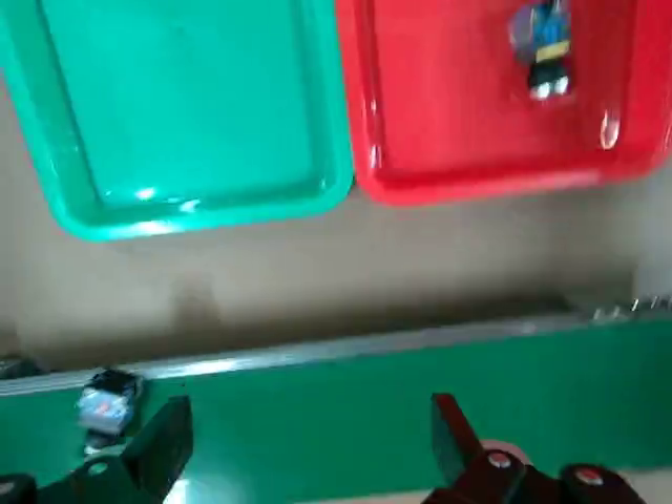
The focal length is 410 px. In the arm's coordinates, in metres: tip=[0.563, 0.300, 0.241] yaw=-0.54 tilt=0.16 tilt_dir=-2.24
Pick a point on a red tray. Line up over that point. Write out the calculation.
Red tray: pixel (446, 126)
Going straight down, the gripper lands at: (333, 244)
Error right in the image: about 0.099 m
Error up in the image: about 0.106 m
Image right, in the arm's axes = (cos(yaw), sin(yaw)) = (cos(-0.54), sin(-0.54)) = (0.858, -0.514)
Image up, in the arm's axes = (-sin(yaw), cos(yaw)) = (0.514, 0.858)
Move = error right * image right + error up * image up = 0.099 * (0.858, -0.514) + 0.106 * (0.514, 0.858) = (0.139, 0.040) m
Goal = tip + move = (0.563, 0.300) + (0.139, 0.040) = (0.702, 0.340) m
Distance to move = sqrt(0.139^2 + 0.040^2) = 0.145 m
Lined up already (within 0.02 m)? 0.145 >= 0.02, so no
